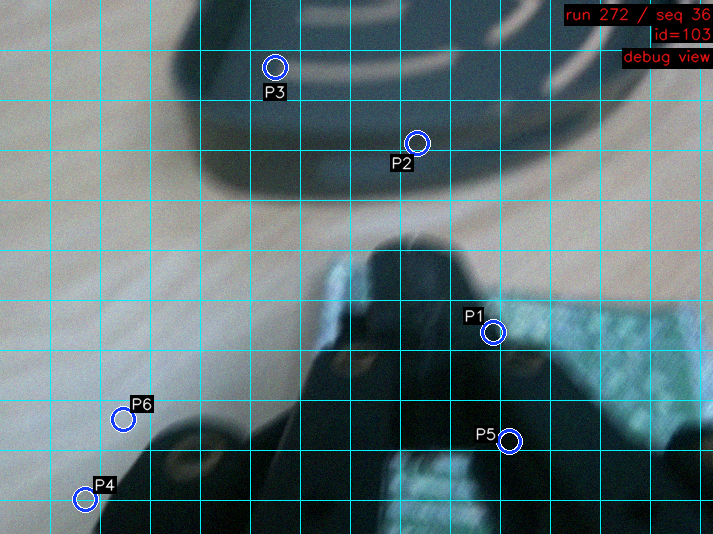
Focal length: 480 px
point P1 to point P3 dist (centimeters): 18
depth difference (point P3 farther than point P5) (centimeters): 15
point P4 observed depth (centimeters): 13
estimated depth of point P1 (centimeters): 8
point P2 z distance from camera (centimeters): 16
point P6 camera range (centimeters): 14
